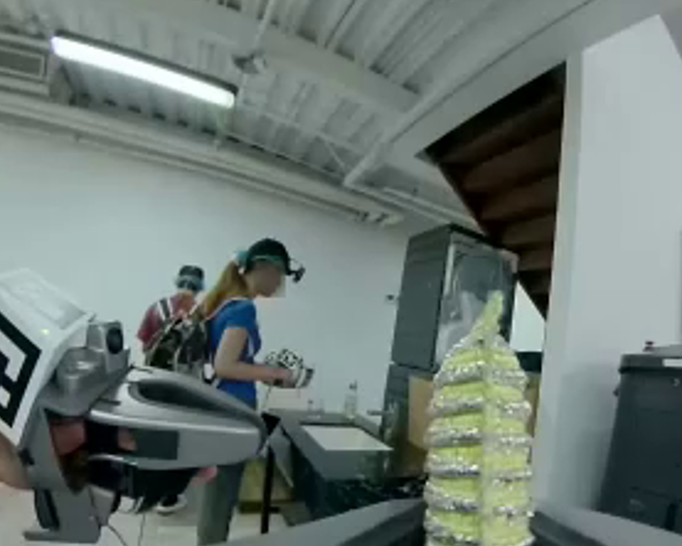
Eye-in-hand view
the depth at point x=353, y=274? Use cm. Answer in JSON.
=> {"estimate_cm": 403.9}
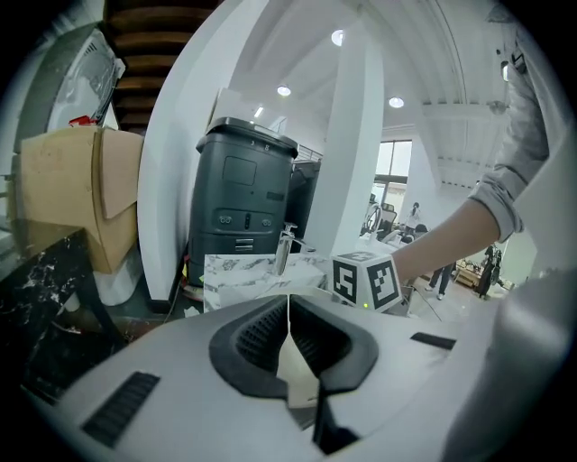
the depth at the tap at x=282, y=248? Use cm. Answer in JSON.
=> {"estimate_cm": 41.7}
